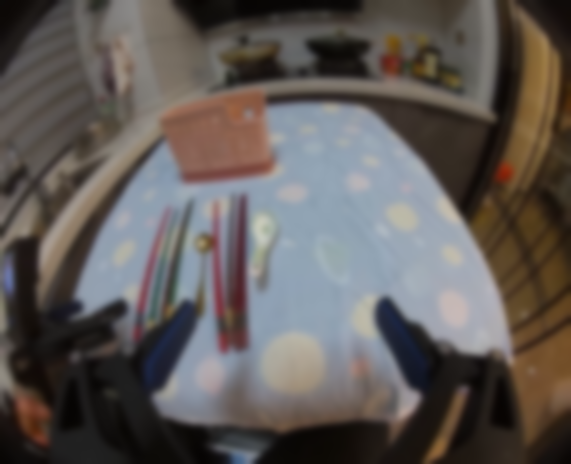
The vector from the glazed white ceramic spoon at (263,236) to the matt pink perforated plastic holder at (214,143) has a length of 18.3 centimeters.
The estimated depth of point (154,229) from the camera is 32.6 centimeters.
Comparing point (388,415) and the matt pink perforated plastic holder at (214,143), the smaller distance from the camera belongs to point (388,415).
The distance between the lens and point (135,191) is 41.0 centimeters.
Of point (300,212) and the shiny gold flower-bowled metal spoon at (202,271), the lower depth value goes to the shiny gold flower-bowled metal spoon at (202,271).
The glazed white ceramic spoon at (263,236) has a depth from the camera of 29.0 centimeters.
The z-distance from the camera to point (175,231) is 31.8 centimeters.
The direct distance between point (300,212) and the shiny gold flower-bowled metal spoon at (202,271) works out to 15.6 centimeters.
